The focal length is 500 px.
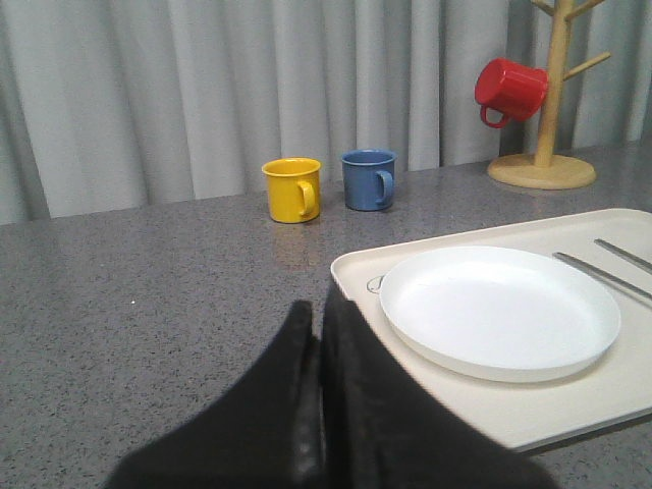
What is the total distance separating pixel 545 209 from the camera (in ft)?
2.095

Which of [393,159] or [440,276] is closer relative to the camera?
[440,276]

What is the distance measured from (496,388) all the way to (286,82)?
20.79 inches

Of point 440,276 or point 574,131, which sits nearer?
point 440,276

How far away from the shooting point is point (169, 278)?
516 millimetres

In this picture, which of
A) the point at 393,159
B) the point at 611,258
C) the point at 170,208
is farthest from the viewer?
the point at 170,208

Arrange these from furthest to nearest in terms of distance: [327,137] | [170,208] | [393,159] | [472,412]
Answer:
[327,137] > [170,208] > [393,159] > [472,412]

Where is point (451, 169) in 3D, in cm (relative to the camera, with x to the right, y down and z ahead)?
(20.6, -8.6, 82.6)

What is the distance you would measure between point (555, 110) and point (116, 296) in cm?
63.1

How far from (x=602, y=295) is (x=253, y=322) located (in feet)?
0.939

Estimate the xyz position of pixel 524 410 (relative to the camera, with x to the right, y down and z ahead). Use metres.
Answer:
(0.125, 0.119, 0.319)

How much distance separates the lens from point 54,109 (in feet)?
2.159

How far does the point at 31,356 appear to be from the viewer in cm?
40.4

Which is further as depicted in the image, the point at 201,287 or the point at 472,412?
the point at 201,287

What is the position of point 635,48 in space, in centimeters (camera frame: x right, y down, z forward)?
(52.7, -29.6, 86.0)

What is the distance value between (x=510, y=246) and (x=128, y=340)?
0.391m

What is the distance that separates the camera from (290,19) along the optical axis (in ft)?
2.278

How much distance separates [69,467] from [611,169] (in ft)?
2.581

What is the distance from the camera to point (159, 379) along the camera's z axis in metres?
0.369

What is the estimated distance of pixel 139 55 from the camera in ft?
2.241

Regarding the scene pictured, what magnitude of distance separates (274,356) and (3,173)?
2.387 ft

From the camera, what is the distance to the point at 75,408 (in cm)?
34.6

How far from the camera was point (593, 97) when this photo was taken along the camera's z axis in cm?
86.3
